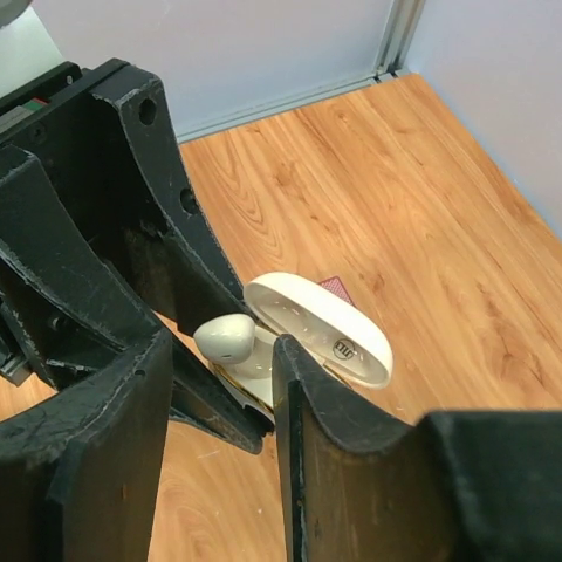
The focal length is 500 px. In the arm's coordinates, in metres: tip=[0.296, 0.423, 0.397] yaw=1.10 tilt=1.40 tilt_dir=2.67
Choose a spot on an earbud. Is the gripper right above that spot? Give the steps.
Earbud: pixel (223, 336)
Spot straight below the gripper: (220, 342)
Offset right in the image ≈ 0.000 m
Offset up in the image ≈ 0.001 m
Image right, in the arm's axes = (cos(yaw), sin(yaw)) = (cos(1.10), sin(1.10)) = (0.454, 0.891)
Image up, in the arm's axes = (-sin(yaw), cos(yaw)) = (-0.891, 0.454)
Move = offset right * image right + offset up * image up = 0.000 * (0.454, 0.891) + 0.001 * (-0.891, 0.454) = (-0.001, 0.000) m
New position = tip + move = (0.296, 0.423) + (-0.001, 0.000) = (0.295, 0.423) m
Length of the move = sqrt((-0.001)^2 + 0.000^2) = 0.001 m
Lined up (within 0.02 m)? 0.001 < 0.02, so yes
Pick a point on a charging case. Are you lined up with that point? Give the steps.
Charging case: pixel (299, 310)
Spot straight below the gripper: (220, 342)
Offset right in the image ≈ 0.024 m
Offset up in the image ≈ 0.009 m
Image right, in the arm's axes = (cos(yaw), sin(yaw)) = (cos(1.10), sin(1.10)) = (0.454, 0.891)
Image up, in the arm's axes = (-sin(yaw), cos(yaw)) = (-0.891, 0.454)
Move = offset right * image right + offset up * image up = 0.024 * (0.454, 0.891) + 0.009 * (-0.891, 0.454) = (0.003, 0.025) m
New position = tip + move = (0.296, 0.423) + (0.003, 0.025) = (0.299, 0.448) m
Length of the move = sqrt(0.003^2 + 0.025^2) = 0.025 m
Lined up (within 0.02 m)? 0.025 >= 0.02, so no
